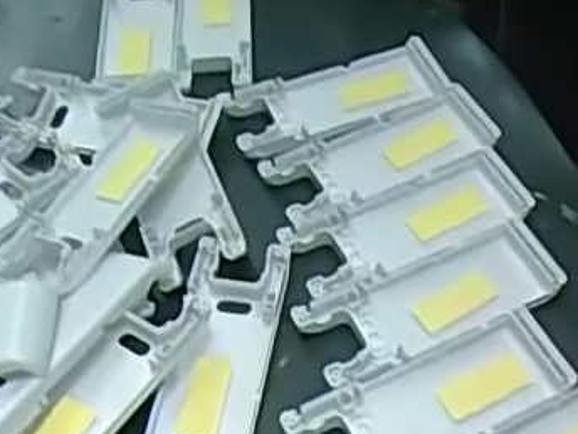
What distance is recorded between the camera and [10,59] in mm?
541

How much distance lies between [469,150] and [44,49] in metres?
0.23

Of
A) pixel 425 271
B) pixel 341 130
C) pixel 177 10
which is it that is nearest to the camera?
pixel 425 271

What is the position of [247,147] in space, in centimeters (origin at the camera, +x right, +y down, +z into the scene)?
(-1.9, -3.2, 45.5)

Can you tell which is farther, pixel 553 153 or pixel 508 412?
pixel 553 153

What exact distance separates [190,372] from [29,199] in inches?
4.32

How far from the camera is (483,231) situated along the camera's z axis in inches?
16.68

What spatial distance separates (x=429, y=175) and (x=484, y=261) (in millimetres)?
51

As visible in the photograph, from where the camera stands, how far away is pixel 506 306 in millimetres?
397

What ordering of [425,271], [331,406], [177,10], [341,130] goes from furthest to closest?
[177,10]
[341,130]
[425,271]
[331,406]

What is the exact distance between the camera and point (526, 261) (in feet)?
1.34

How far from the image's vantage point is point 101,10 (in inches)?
20.84

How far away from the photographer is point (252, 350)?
393 millimetres

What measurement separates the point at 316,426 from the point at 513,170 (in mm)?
145

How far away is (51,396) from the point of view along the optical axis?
36.9cm

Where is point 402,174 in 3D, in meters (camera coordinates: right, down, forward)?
(0.051, -0.019, 0.448)

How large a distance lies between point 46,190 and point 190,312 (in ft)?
0.31

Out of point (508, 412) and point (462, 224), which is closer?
point (508, 412)

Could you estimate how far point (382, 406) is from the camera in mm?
376

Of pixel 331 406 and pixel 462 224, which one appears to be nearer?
pixel 331 406

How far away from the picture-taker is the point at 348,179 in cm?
44.4

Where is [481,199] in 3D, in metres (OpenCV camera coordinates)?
(0.084, -0.008, 0.436)

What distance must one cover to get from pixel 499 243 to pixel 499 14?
47.6 cm
